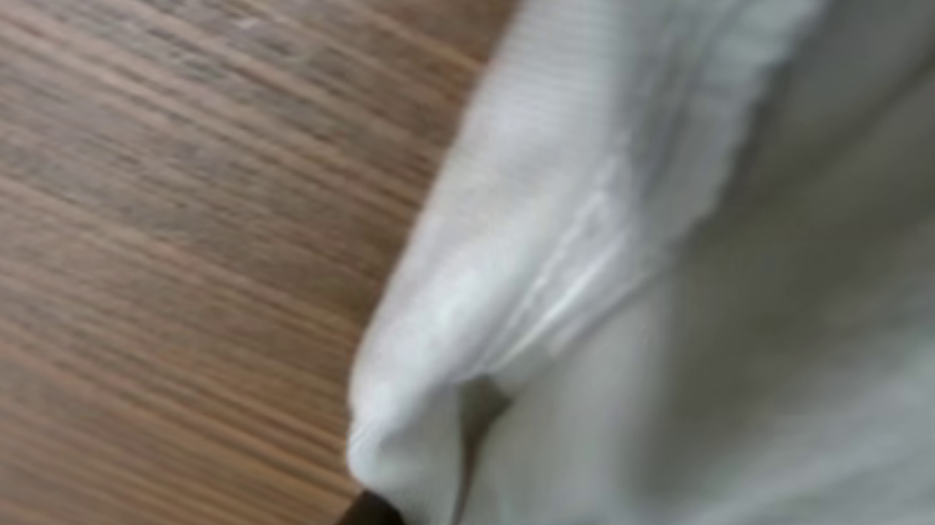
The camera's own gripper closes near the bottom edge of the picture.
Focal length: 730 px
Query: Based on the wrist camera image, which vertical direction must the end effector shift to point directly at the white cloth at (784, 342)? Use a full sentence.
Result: In this camera frame, the fingers aim at the white cloth once they move up.
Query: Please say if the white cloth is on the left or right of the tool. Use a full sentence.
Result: The white cloth is positioned to the gripper's right.
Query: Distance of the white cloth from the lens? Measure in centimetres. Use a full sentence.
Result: From the viewpoint of this photo, the white cloth is 6.4 centimeters away.
